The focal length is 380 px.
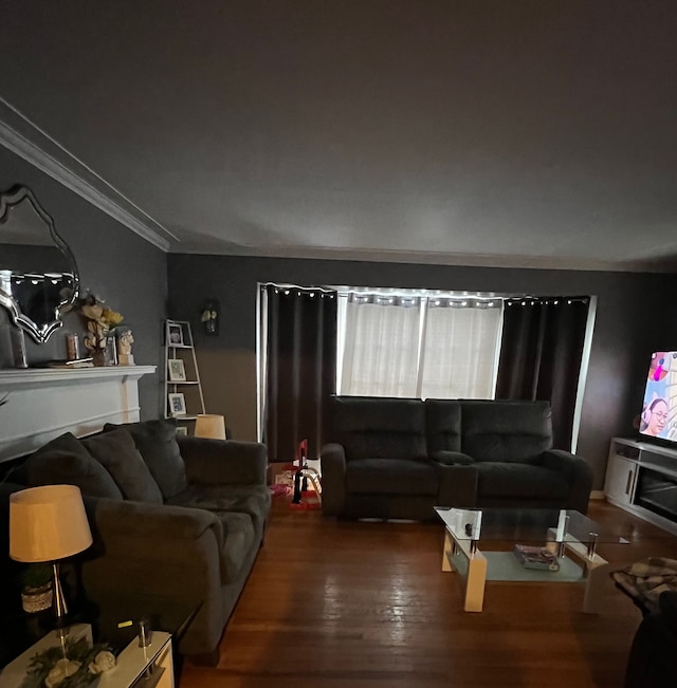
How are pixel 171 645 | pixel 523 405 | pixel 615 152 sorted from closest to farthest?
1. pixel 171 645
2. pixel 615 152
3. pixel 523 405

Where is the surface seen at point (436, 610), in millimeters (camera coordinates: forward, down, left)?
(2143, 1492, -548)

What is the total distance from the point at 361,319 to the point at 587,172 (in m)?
2.55

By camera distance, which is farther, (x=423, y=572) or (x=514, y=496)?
(x=514, y=496)

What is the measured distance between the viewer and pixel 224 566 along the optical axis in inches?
70.1

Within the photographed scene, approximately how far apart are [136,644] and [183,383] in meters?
2.60

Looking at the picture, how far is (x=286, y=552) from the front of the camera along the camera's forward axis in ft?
8.84

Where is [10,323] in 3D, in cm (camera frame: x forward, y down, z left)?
(187, -10, 160)

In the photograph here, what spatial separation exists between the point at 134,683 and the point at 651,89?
8.62ft

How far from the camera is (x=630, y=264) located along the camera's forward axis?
3867 millimetres

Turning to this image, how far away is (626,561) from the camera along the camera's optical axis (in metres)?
2.79

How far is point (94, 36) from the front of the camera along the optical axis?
1.18 metres

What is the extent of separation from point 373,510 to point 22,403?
8.17 ft

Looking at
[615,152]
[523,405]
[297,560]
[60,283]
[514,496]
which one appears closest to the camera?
[615,152]

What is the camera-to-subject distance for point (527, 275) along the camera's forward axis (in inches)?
155

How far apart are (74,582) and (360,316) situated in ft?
10.5

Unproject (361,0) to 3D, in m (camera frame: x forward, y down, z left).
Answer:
(1.02, -0.91, -0.06)

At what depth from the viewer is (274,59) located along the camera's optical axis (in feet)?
4.10

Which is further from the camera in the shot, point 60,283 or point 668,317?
point 668,317

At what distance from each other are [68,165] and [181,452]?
74.6 inches

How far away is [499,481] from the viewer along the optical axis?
10.3 feet

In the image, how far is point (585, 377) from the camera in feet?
13.0

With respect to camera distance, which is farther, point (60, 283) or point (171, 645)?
point (60, 283)
